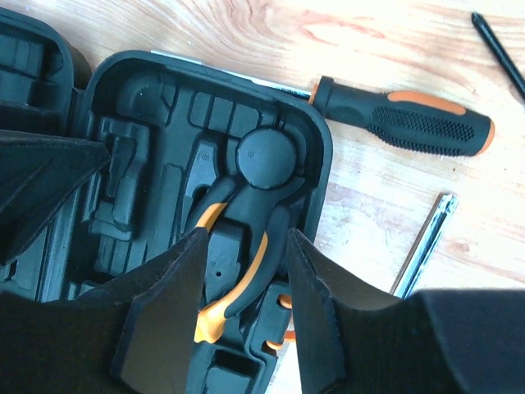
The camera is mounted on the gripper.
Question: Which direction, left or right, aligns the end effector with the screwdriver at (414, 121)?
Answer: Right

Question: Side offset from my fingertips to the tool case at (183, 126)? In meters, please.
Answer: Left by 0.042 m

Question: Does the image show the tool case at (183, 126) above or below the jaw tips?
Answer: Above

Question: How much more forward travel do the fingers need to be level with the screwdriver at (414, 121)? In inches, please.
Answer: 2.0 in

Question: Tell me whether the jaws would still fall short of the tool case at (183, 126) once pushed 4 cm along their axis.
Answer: Yep

